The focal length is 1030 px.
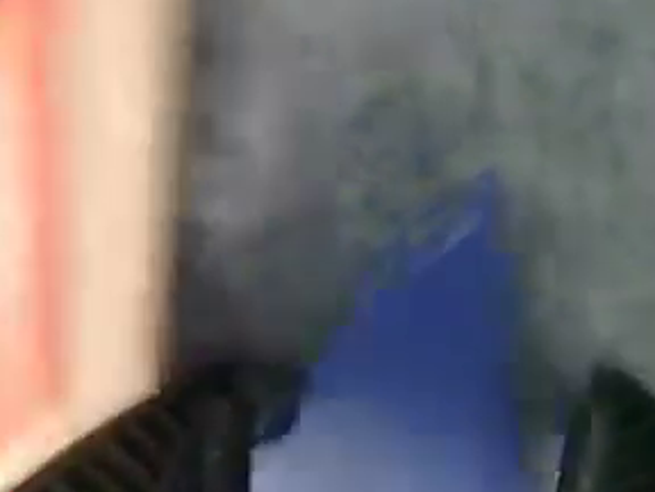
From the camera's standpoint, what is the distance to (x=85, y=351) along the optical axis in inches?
4.43

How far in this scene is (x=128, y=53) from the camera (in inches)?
3.88

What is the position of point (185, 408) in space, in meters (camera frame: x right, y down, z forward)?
(-0.015, 0.017, 0.111)

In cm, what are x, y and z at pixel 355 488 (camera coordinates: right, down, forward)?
(0.4, 3.0, 13.1)

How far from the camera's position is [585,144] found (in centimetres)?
11.3

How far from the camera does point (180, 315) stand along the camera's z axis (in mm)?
122

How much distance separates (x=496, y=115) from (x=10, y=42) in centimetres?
5.1

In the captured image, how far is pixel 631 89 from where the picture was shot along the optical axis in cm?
11.0

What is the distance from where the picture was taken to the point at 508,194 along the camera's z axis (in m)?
0.12

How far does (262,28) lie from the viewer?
107 millimetres

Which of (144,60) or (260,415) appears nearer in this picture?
(144,60)

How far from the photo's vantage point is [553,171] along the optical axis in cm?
11.4

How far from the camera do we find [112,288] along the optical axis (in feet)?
0.36

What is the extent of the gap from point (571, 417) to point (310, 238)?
38mm

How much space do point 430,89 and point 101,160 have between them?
3.6cm

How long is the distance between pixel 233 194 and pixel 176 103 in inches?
0.48

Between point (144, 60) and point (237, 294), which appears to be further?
point (237, 294)

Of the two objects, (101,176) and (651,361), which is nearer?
(101,176)

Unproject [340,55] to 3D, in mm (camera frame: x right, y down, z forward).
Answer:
(1, -20, 108)

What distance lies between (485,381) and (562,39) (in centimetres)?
4.1
